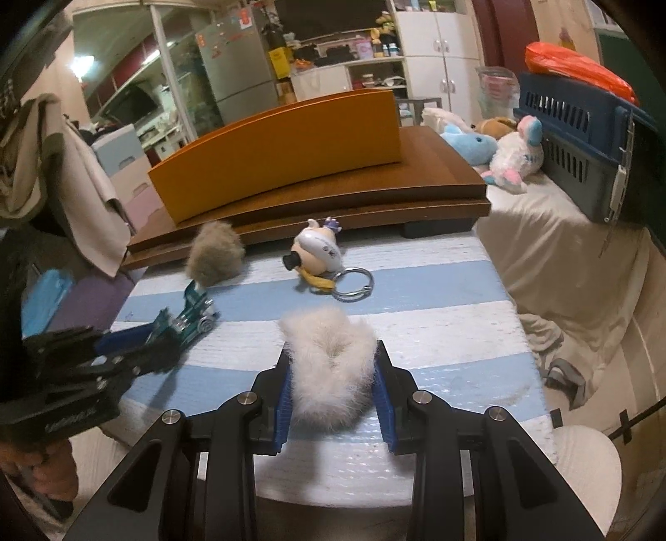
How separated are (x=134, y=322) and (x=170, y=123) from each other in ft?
9.483

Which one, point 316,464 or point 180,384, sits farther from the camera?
point 180,384

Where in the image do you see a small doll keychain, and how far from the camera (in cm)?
(318, 252), 16.0 cm

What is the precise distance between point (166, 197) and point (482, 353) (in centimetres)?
28.8

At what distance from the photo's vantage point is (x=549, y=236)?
0.378 m

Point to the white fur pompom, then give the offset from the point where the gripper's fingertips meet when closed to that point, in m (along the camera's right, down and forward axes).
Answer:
(330,366), offset (-0.002, -0.004, -0.031)

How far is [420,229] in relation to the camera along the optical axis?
18.6 cm

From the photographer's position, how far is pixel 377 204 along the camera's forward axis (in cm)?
18.4

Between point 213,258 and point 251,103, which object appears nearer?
point 213,258

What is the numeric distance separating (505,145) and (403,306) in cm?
57.6

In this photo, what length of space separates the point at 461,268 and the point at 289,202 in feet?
0.449

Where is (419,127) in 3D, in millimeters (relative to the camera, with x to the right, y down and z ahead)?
(122, -219, 297)

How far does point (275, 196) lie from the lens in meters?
0.208

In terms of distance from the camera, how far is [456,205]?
0.546 ft

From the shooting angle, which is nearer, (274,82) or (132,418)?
(132,418)

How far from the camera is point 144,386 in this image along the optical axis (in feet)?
0.460

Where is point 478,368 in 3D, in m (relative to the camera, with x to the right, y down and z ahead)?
(0.073, 0.042, 0.109)

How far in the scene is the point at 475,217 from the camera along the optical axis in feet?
0.584

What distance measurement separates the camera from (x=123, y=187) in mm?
750
